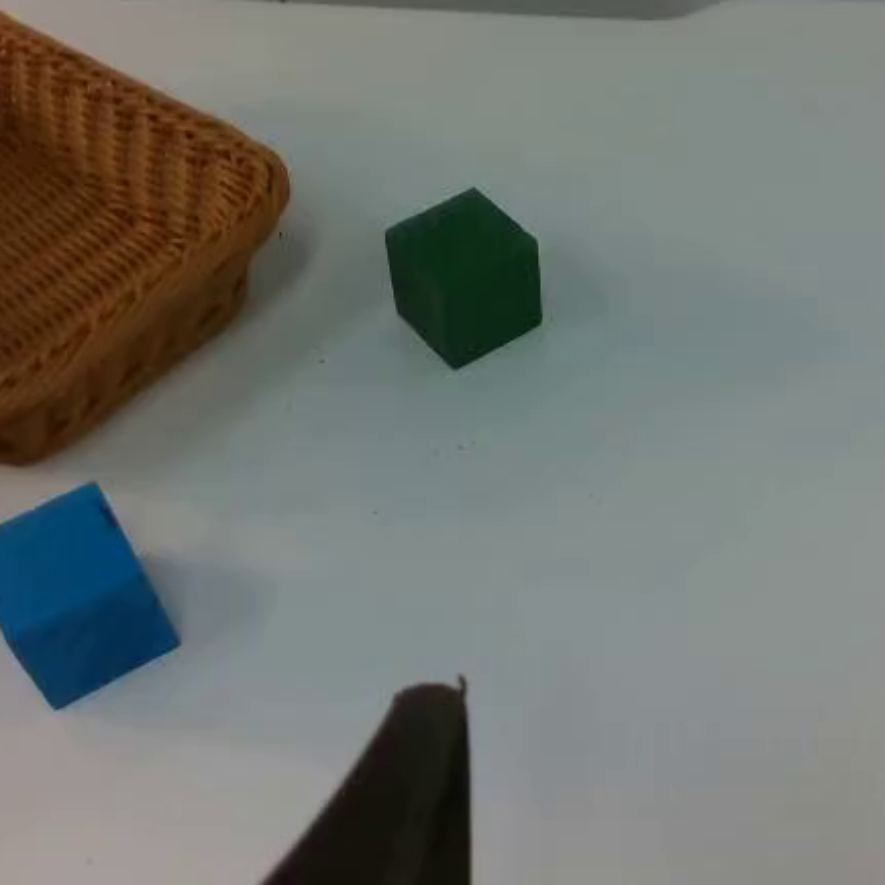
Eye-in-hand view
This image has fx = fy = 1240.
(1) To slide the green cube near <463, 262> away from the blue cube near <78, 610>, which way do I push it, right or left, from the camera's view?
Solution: Right
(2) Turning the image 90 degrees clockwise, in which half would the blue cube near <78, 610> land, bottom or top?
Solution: Top
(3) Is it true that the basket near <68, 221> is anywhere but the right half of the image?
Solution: Yes
